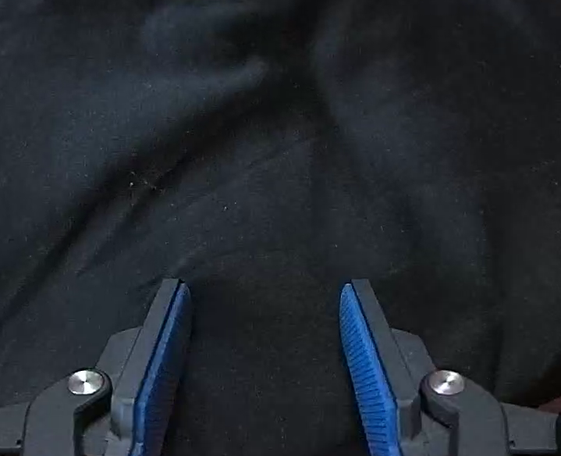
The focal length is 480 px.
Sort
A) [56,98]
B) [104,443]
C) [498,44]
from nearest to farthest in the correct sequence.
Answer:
[104,443] < [56,98] < [498,44]

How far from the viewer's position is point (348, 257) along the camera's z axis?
137 millimetres

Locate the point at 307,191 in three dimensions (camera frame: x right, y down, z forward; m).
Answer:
(0.008, -0.011, 0.142)

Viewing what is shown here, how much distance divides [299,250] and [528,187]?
0.086 meters

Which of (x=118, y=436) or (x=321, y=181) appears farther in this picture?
(x=321, y=181)

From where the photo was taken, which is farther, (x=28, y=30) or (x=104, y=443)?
(x=28, y=30)

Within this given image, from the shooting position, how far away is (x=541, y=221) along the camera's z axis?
0.149 metres

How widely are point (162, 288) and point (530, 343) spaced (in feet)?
0.371

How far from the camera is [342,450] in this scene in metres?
0.124

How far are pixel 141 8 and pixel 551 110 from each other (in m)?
0.161

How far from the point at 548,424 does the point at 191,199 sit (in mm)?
109

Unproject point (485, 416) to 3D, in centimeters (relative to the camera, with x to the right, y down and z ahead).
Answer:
(3.6, 3.4, 7.4)

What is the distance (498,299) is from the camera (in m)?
0.138

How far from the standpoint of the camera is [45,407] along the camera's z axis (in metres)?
0.073

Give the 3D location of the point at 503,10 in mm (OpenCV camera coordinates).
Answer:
(95, -88, 170)

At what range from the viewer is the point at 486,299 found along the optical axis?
0.453ft

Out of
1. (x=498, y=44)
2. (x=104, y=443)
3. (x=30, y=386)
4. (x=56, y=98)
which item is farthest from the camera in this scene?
(x=498, y=44)

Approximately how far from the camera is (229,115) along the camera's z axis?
144 mm

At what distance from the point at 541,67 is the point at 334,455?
0.537 ft

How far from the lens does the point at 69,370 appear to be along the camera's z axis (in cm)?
11.5

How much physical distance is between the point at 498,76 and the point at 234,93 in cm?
10.2

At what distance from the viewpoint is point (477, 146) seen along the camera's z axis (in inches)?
6.08

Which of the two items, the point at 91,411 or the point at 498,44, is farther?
the point at 498,44
